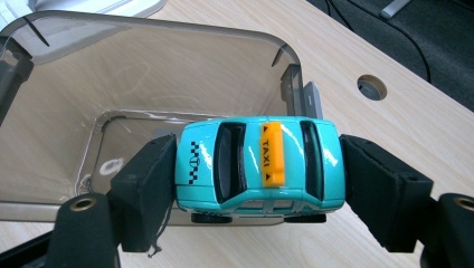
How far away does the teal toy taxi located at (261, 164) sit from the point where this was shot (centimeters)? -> 7.9 cm.
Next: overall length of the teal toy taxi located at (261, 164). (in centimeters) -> That's around 5.9 cm.
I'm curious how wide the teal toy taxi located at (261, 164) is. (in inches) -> I'd say 1.4 in.
